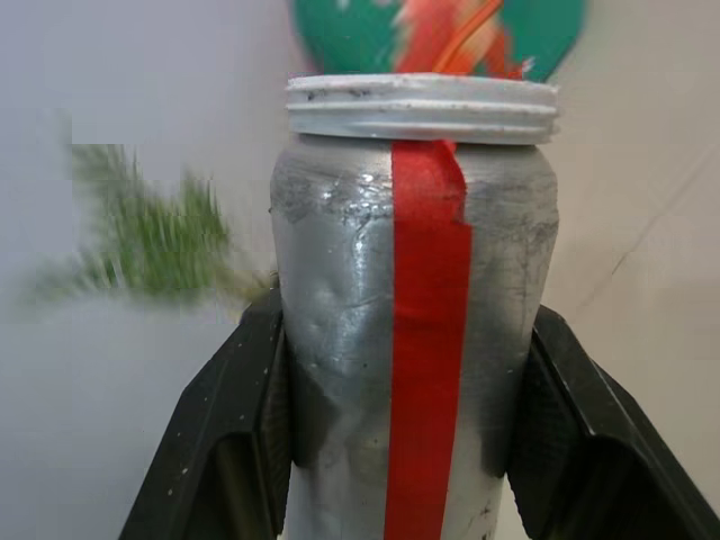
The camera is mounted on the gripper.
1. Give me the depth of the jar at [416, 224].
A: 156 millimetres
B: 35 millimetres
C: 95 millimetres
D: 58 millimetres
D: 58 millimetres
2. Pixel [417, 465] closer than 52 millimetres to the lens?
A: Yes
B: No
B: No
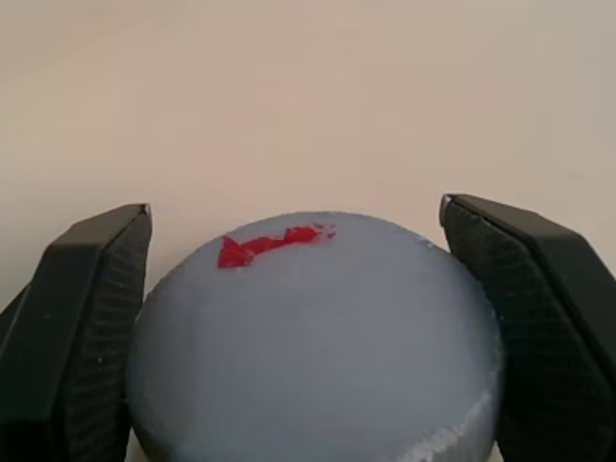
3. Give me the depth of the lid at [315, 375].
A: 175 millimetres
B: 71 millimetres
C: 111 millimetres
B: 71 millimetres
4. Pixel [64, 349] closer than 26 millimetres to the lens?
A: Yes
B: No
B: No
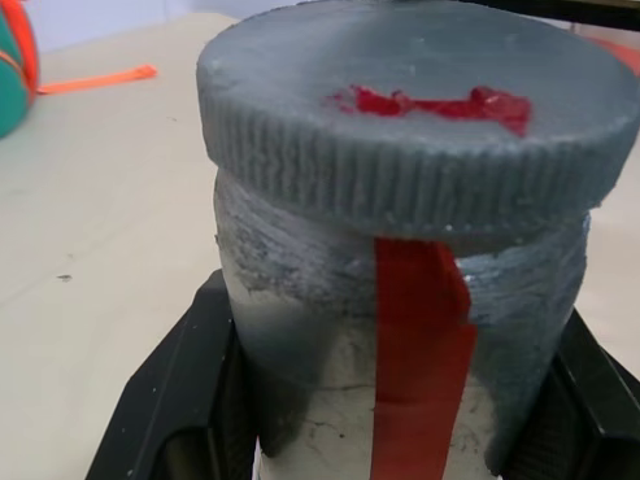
5. Give me the depth of pixel [297, 336].
A: 28 millimetres
B: 57 millimetres
B: 57 millimetres
6. The jar at [345, 357] closer than 80 millimetres to the lens?
A: Yes
B: No
A: Yes
